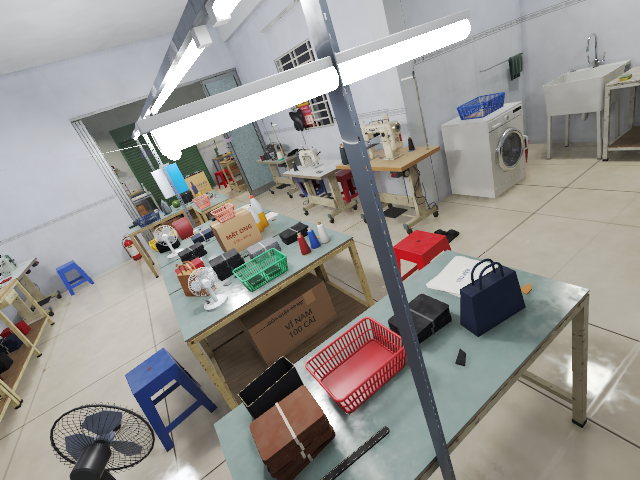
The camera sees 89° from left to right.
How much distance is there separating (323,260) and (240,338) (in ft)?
3.455

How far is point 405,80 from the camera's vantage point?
3.282 metres

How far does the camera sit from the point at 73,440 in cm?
131.7

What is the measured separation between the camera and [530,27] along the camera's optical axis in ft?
12.907

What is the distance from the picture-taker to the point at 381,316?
1374 millimetres

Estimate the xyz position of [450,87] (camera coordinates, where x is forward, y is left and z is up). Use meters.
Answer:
(3.612, -1.452, 1.697)

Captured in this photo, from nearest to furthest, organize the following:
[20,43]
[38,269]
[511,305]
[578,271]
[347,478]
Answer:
[347,478], [511,305], [578,271], [20,43], [38,269]

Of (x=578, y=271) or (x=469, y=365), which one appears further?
(x=578, y=271)

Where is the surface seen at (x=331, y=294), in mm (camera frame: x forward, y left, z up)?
(2684, -95, -450)

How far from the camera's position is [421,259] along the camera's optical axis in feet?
7.325

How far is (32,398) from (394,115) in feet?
14.981

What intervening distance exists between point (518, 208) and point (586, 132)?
72.28 inches

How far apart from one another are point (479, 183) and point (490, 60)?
155.5cm

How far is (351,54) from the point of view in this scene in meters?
0.436

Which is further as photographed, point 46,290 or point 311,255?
point 46,290

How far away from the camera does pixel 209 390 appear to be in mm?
2405

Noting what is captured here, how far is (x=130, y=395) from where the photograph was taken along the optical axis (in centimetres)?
265.2

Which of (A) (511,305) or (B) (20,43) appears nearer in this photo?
(A) (511,305)

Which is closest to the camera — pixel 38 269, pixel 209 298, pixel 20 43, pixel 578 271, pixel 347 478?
pixel 347 478

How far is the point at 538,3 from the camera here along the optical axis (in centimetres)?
376.7

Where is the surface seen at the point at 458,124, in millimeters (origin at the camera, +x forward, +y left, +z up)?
(3436, -1466, 1222)

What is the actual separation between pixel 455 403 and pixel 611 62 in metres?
4.450

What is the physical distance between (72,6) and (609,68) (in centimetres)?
588.2
